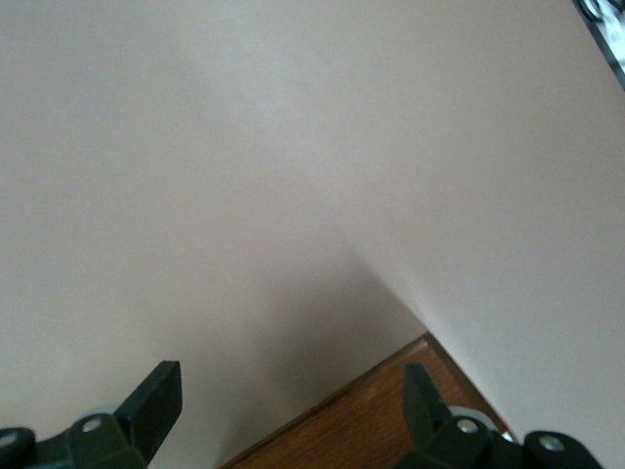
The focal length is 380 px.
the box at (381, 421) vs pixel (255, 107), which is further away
pixel (255, 107)

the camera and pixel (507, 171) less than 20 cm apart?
no

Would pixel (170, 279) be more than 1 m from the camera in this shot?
no

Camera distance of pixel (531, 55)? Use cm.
roughly 45.1 cm

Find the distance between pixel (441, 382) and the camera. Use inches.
roughly 14.7 in

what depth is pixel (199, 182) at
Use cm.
roughly 47.2 cm

